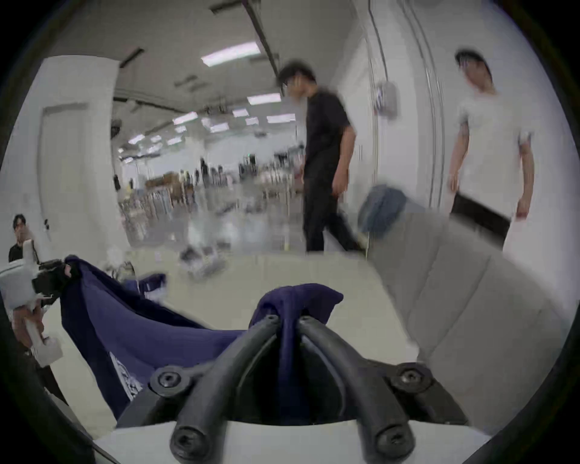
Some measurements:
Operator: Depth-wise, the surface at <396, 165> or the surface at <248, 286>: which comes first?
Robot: The surface at <248, 286>
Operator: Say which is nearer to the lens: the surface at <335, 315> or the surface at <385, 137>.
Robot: The surface at <335, 315>
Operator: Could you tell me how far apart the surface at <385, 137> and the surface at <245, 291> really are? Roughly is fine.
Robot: 176 cm
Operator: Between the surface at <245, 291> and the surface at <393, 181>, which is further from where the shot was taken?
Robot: The surface at <393, 181>
